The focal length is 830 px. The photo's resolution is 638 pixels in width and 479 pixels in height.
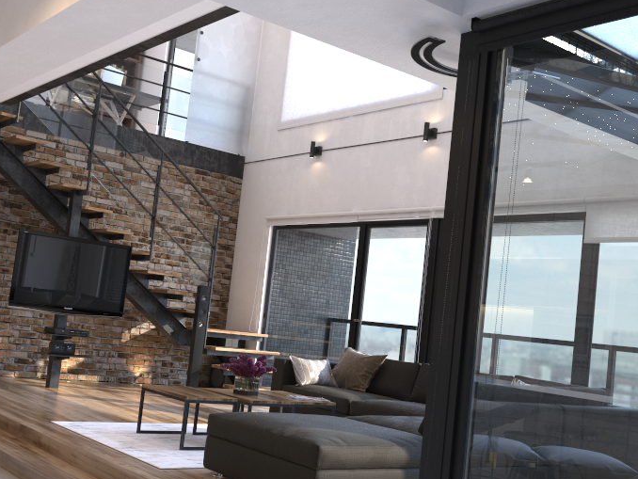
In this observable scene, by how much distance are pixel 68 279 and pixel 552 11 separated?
634 cm

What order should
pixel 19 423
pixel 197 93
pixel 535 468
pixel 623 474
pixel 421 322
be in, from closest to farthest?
1. pixel 623 474
2. pixel 535 468
3. pixel 19 423
4. pixel 421 322
5. pixel 197 93

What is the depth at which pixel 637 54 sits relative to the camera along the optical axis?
8.72 ft

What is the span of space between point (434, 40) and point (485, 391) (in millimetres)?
1271

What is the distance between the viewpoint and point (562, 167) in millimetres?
2802

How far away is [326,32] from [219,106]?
284 inches

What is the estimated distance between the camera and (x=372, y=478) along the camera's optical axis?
13.8 feet

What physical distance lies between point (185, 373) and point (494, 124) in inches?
301

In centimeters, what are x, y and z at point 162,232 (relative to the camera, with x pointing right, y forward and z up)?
(-166, 877, 7)

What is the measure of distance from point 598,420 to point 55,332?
20.7 ft

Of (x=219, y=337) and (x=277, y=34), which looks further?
(x=277, y=34)

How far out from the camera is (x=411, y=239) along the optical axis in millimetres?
8317

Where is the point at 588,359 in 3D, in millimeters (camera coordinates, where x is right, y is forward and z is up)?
(827, 2623, -371)

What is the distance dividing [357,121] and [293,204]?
1.30 meters

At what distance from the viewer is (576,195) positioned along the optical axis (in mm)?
2745

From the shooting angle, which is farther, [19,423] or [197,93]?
[197,93]

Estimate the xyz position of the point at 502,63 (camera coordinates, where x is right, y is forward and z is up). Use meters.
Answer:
(0.65, 3.06, 0.63)

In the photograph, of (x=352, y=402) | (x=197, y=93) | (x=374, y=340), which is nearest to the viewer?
(x=352, y=402)

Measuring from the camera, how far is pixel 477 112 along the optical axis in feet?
10.1

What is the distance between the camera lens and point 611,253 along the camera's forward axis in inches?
103

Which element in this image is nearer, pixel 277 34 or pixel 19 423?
pixel 19 423

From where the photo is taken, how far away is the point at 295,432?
13.9 feet

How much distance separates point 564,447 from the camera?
2.64m
